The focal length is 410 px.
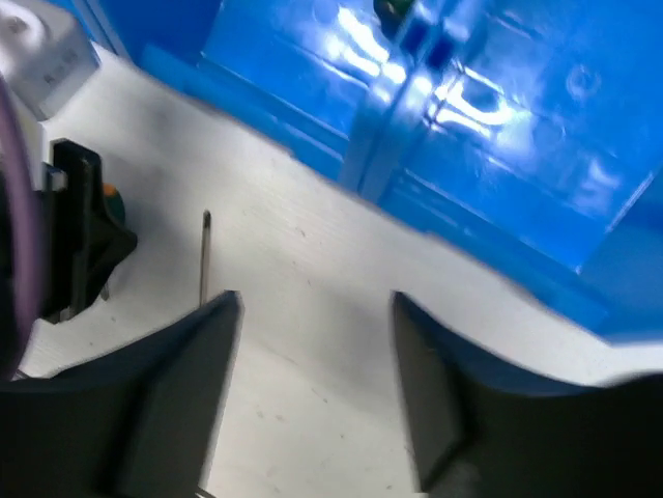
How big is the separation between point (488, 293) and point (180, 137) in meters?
0.233

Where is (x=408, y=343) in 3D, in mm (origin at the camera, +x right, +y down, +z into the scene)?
(23, 27, 124)

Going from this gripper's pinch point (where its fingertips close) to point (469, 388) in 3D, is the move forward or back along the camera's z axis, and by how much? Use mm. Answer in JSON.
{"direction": "back", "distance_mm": 79}

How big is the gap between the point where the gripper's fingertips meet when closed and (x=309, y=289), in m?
0.139

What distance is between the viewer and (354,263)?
0.277m

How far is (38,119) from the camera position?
0.560 ft

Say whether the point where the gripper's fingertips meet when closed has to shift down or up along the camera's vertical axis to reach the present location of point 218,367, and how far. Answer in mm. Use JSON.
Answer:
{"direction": "down", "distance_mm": 19}

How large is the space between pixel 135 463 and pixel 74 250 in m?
0.175

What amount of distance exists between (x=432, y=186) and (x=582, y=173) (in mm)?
85

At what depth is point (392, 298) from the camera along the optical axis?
10.92 inches

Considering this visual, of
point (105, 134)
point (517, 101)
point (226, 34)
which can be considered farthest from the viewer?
point (105, 134)

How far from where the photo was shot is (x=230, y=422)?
0.328 m

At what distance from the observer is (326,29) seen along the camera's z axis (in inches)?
9.60

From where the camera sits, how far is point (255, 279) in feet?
0.965

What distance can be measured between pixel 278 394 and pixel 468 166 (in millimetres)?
215

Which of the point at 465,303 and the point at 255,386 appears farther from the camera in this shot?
the point at 255,386

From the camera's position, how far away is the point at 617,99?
22.1 cm

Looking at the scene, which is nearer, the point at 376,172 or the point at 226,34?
the point at 376,172

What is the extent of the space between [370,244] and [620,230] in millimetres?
145

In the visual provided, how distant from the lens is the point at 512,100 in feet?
0.758

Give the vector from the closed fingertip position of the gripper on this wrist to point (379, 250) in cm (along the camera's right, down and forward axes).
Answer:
(3.8, -2.0, 12.2)

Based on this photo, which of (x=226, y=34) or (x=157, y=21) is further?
(x=226, y=34)

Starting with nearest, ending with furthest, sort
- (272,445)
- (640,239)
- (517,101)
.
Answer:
(640,239)
(517,101)
(272,445)

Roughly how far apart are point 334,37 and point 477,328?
0.675 ft

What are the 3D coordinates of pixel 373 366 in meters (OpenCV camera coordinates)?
(0.030, 0.080, 0.292)

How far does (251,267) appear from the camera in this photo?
292mm

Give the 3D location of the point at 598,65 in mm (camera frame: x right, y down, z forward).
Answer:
(145, -103, 219)
